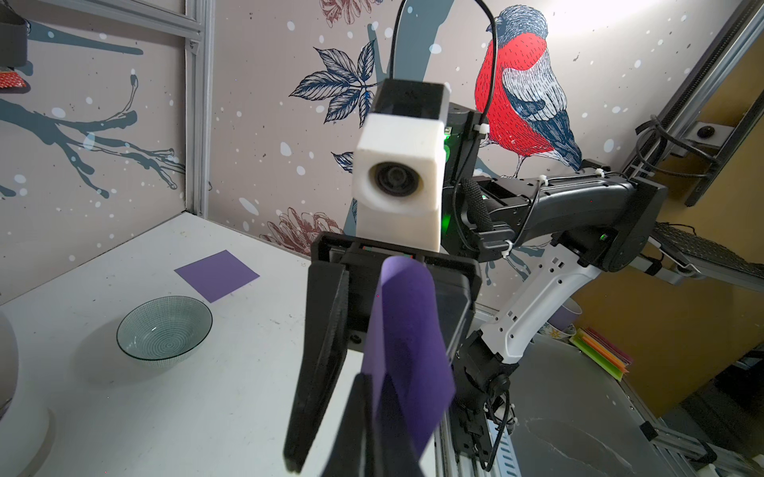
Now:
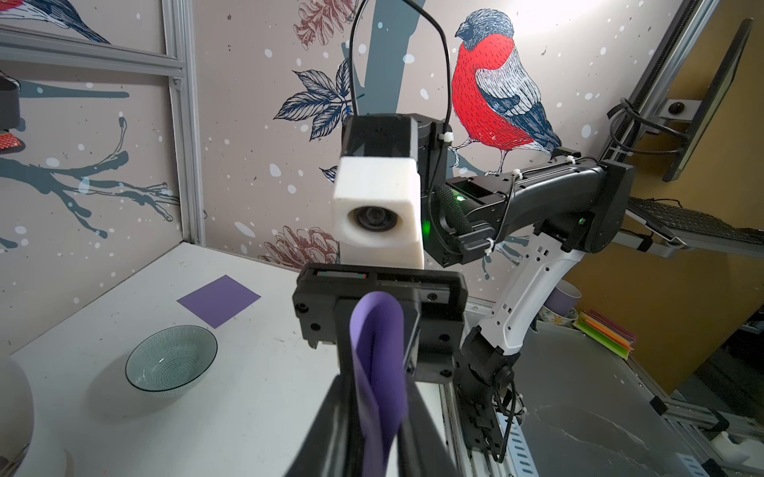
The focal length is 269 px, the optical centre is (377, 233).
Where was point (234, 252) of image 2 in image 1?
[236, 228]
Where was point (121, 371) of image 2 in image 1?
[112, 335]
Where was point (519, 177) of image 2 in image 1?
[545, 183]
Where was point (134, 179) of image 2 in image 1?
[141, 141]
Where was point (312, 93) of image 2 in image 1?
[332, 73]
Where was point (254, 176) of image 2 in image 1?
[264, 153]
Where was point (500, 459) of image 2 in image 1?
[488, 467]
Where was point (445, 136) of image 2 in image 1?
[481, 127]
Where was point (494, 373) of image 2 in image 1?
[490, 380]
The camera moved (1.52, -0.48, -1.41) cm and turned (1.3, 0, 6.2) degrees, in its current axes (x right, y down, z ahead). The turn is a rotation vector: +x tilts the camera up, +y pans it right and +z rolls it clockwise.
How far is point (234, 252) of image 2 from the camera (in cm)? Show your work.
Same point in image 1: (236, 228)
Lens distortion: small
Corrected for the turn = (236, 228) rotated by (-1.3, 0, -6.2) degrees = (237, 249)
Shift in x = 237 − 234 = 3 px, too small to triangulate
Depth ≈ 83.6 cm
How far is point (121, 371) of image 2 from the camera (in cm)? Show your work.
Same point in image 1: (112, 335)
Lens distortion: small
Corrected for the turn = (112, 335) rotated by (-1.3, 0, -6.2) degrees = (122, 370)
Shift in x = 122 − 121 = 1 px, too small to triangulate
Depth ≈ 43.1 cm
